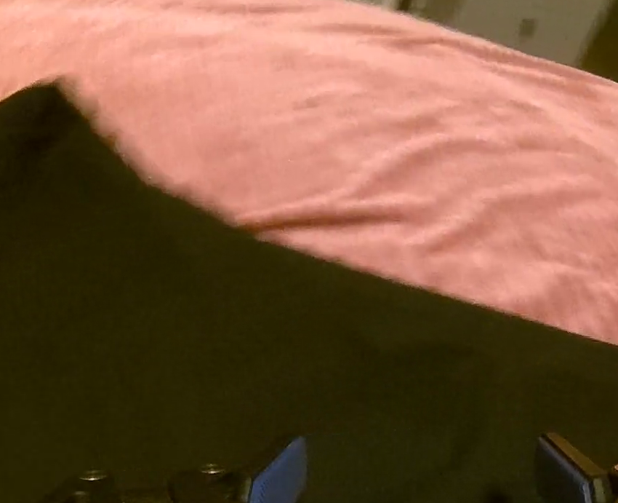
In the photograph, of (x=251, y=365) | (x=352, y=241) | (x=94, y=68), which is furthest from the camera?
(x=94, y=68)

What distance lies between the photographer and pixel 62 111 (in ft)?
0.79

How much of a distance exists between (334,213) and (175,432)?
139 millimetres

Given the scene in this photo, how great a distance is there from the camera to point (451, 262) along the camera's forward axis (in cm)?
26.6

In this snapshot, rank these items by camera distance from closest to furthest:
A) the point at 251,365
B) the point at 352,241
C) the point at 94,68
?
1. the point at 251,365
2. the point at 352,241
3. the point at 94,68

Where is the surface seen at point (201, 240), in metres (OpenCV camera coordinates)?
(-0.043, -0.005, 0.218)

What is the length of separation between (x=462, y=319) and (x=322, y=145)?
14.3 centimetres

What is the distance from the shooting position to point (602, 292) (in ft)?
0.89

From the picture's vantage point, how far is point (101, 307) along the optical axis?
0.20m

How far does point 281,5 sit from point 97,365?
37.3cm

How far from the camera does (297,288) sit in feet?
0.70

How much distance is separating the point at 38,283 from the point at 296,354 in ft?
0.37

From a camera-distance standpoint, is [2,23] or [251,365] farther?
[2,23]

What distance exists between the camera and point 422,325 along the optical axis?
210 millimetres

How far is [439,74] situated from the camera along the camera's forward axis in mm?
409

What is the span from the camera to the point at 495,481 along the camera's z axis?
0.17 m

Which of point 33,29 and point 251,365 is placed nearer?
point 251,365

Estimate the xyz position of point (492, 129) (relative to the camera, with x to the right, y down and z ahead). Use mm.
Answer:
(127, -90, 368)

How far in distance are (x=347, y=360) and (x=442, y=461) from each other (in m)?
0.05

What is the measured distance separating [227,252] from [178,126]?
0.12m

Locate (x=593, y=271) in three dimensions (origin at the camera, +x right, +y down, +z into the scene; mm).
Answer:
(164, 9, 286)

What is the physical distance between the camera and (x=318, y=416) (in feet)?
0.60

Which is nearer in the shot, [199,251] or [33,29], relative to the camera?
[199,251]
